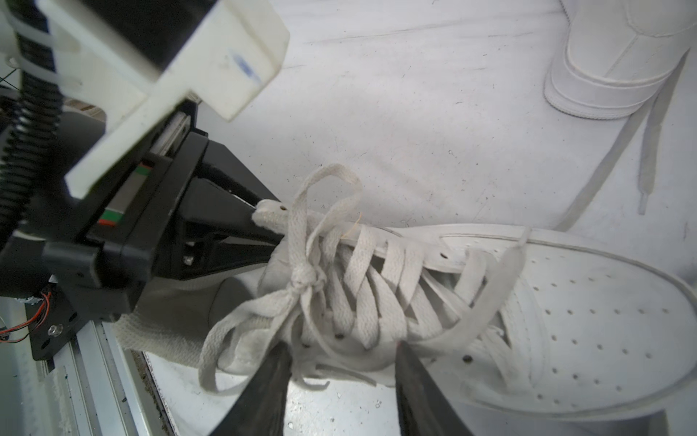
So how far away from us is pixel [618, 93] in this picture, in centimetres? About 19.3 cm.
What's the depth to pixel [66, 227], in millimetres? About 79 mm.
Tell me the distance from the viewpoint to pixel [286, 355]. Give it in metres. About 0.092 m.
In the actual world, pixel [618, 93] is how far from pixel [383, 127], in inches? About 7.5 in.
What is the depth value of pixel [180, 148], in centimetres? About 11.7 cm.
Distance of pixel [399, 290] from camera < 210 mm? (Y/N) Y.
